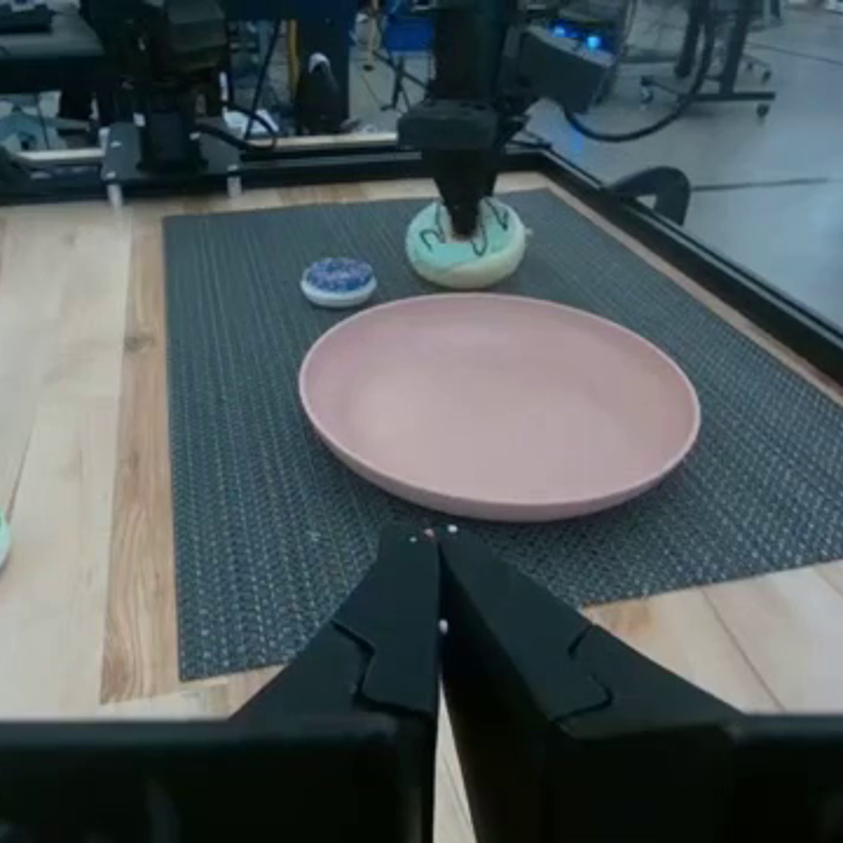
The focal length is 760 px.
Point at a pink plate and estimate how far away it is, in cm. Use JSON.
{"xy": [495, 406], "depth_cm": 40.1}
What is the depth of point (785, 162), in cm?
324.9
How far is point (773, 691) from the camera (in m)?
0.26
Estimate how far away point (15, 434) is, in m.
0.39
